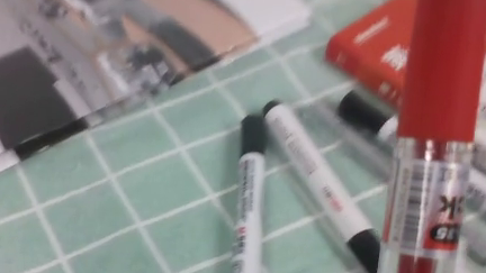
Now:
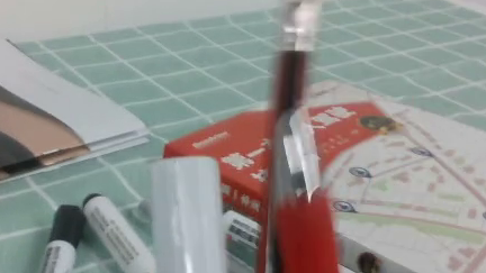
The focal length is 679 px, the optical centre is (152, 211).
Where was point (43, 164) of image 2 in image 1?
[222, 60]
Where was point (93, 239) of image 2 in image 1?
[275, 145]
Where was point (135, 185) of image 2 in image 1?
[303, 81]
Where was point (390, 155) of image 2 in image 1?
out of view
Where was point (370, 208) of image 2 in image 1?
out of view
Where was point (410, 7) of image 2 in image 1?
out of view
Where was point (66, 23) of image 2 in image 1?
out of view
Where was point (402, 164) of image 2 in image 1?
out of view
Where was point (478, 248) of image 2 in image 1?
out of view
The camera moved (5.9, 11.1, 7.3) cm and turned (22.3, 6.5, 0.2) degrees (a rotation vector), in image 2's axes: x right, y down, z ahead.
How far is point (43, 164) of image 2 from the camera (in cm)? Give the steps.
Same point in image 1: (222, 60)
Lens distortion: small
Corrected for the turn = (222, 60) rotated by (-22.3, -6.5, -0.2) degrees = (143, 328)
Parallax in y = 328 − 164 = 164 px
Pixels from centre = 328 − 211 = 117 px
Depth = (focal length × move down − pixels from centre × move ahead) / parallax = (679 × 11.1 − 117 × 7.3) / 164 = (7536.9 − 854.1) / 164 = 6682.8 / 164 = 40.7 cm
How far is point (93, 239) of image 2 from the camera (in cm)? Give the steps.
Same point in image 1: (275, 145)
Lens distortion: small
Corrected for the turn = (275, 145) rotated by (-22.3, -6.5, -0.2) degrees = (199, 414)
Parallax in y = 414 − 239 = 175 px
Pixels from centre = 414 − 211 = 203 px
Depth = (focal length × move down − pixels from centre × move ahead) / parallax = (679 × 11.1 − 203 × 7.3) / 175 = (7536.9 − 1481.9) / 175 = 6055 / 175 = 34.6 cm
